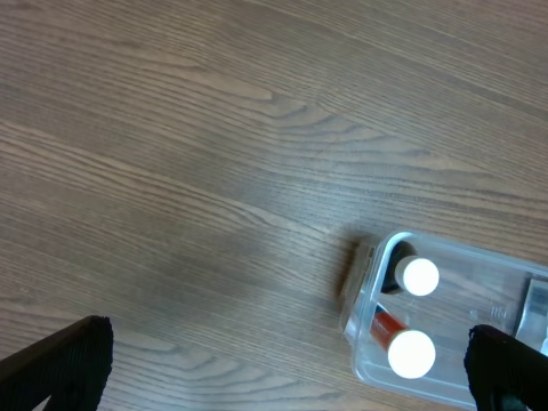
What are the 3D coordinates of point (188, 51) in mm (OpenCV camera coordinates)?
(-89, -161, 392)

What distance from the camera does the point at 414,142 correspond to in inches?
16.03

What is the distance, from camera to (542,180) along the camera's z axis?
0.417 m

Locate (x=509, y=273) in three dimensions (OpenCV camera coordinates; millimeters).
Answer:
(271, 78, 413)

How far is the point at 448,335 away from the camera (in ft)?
1.329

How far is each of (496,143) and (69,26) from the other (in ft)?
1.569

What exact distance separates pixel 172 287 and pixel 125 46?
25.4 centimetres

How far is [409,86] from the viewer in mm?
408

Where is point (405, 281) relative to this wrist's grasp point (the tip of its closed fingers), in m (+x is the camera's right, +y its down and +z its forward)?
(0.101, 0.026, 0.191)

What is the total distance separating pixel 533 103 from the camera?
1.374ft

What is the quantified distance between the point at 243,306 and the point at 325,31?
310mm

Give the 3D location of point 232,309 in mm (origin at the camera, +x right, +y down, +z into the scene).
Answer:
(-43, 109, 389)

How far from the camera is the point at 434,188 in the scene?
0.408 metres

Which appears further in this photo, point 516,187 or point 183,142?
point 516,187

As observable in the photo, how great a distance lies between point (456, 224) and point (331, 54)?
234mm

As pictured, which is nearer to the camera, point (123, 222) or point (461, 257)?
point (123, 222)

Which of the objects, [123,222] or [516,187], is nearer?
[123,222]

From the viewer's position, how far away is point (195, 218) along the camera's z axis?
15.28 inches

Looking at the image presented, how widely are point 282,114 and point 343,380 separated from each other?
29.3cm

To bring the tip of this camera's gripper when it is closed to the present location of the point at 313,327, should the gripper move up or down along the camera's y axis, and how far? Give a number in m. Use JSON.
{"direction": "down", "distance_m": 0.096}

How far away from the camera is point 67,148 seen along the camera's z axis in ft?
1.250

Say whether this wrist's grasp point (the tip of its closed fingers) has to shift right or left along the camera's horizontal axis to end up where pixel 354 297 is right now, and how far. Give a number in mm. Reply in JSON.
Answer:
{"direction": "right", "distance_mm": 84}

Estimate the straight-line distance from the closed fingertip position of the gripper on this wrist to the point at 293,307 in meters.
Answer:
0.308

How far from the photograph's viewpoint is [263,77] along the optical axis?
0.397 metres

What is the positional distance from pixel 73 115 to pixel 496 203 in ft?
1.531
